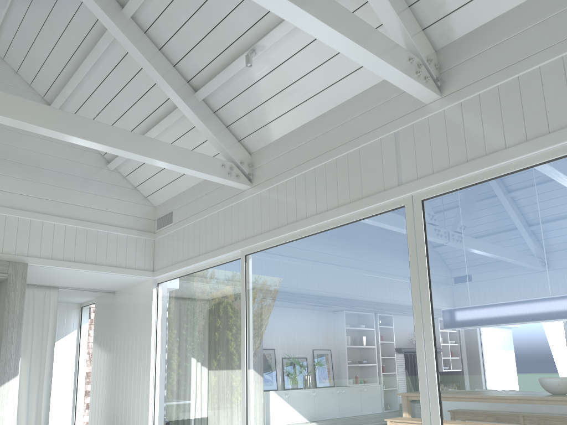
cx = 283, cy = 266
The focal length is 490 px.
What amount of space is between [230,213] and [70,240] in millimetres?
2206

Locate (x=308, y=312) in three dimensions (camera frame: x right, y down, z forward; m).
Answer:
(0.23, 0.43, 4.50)

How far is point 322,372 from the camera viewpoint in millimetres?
4277

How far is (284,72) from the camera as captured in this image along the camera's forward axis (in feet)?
14.6

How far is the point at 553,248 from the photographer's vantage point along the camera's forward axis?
9.71ft

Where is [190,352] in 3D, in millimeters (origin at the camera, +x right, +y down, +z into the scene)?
(-1157, 1077, 6055)

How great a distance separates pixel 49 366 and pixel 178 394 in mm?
2225

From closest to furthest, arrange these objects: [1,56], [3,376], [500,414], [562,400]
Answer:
[562,400], [500,414], [3,376], [1,56]

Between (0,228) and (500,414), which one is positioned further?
(0,228)

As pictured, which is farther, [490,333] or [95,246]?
[95,246]

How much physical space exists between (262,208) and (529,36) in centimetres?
283

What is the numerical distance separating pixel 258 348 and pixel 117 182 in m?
3.38

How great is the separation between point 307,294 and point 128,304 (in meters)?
3.91

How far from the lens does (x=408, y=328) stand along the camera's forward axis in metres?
3.66

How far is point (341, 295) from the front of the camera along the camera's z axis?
4.21m

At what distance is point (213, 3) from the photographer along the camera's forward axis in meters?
4.24

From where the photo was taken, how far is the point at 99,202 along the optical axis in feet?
21.6

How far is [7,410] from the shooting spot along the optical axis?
5.38 metres

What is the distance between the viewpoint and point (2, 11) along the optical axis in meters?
5.32

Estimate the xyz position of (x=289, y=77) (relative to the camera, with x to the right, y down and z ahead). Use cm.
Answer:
(6, -173, 448)

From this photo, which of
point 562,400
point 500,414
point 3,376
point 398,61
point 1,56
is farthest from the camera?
point 1,56

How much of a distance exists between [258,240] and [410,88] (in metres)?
2.25
